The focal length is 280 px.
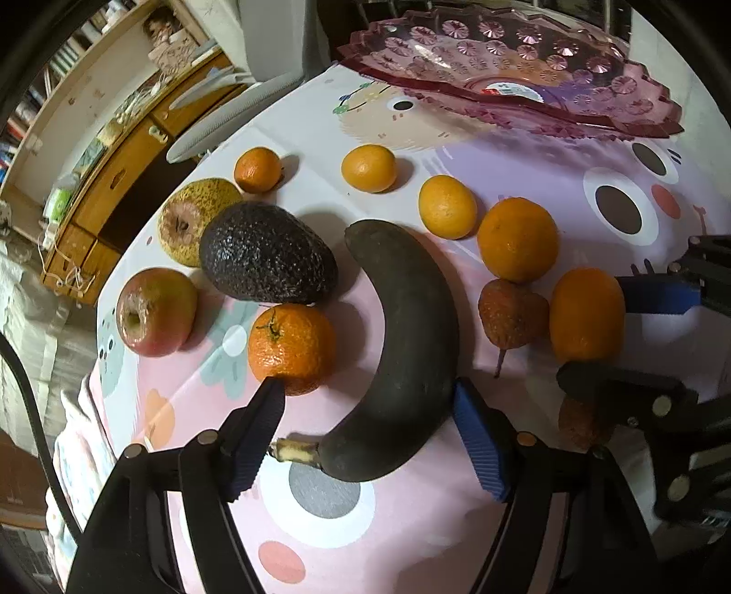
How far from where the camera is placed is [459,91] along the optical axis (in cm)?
9.2

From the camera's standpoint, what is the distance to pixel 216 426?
0.500 ft

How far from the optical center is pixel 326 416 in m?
0.14

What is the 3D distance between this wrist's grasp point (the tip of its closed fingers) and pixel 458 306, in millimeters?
59

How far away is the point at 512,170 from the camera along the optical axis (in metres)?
0.15

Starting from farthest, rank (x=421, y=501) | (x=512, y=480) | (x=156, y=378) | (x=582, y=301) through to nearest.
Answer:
1. (x=156, y=378)
2. (x=421, y=501)
3. (x=582, y=301)
4. (x=512, y=480)

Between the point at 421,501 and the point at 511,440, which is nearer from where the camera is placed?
the point at 511,440

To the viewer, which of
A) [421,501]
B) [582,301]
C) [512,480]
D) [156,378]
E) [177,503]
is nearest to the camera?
[512,480]

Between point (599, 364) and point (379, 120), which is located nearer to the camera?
point (599, 364)

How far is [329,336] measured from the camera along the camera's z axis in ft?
0.41

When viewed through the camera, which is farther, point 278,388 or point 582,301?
point 278,388

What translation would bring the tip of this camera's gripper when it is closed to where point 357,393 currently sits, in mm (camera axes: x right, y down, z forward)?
(-3, 6, 4)

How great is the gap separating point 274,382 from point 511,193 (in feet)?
0.54

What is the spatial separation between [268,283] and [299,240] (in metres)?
0.03

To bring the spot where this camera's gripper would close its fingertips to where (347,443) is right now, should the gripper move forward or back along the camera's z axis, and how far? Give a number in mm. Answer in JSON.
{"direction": "back", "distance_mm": 25}

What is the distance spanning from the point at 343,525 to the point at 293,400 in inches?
2.91

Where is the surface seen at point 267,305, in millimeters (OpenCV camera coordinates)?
(-60, -2, 167)

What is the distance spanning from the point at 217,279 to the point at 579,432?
17.9 centimetres

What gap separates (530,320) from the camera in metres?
0.10

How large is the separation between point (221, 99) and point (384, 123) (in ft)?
3.03

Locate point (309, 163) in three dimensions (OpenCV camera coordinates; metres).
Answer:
(-0.044, -0.118, 0.202)

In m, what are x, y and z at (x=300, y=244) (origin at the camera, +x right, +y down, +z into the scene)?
(-0.030, -0.031, 0.129)

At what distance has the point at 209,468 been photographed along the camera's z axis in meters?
0.06

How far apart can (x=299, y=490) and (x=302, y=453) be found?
29mm

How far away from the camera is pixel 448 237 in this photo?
0.14m

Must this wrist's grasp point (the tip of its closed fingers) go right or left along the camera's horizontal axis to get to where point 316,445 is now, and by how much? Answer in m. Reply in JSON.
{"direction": "left", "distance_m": 0.022}

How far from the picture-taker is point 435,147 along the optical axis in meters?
0.17
